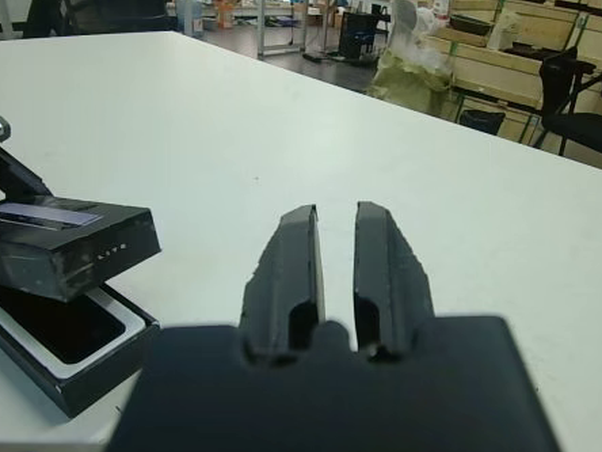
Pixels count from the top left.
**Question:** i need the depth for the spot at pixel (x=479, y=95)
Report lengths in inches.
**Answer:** 107.1 inches

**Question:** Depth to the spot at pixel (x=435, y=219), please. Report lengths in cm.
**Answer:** 36.4 centimetres

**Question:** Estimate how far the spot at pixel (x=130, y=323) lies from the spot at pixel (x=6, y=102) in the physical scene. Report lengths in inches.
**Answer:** 17.2 inches

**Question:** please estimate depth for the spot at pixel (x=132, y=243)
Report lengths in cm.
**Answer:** 20.4 centimetres

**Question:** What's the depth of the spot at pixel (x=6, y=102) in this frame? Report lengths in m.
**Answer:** 0.505 metres

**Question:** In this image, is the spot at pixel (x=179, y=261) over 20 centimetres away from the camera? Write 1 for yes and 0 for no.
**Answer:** 1

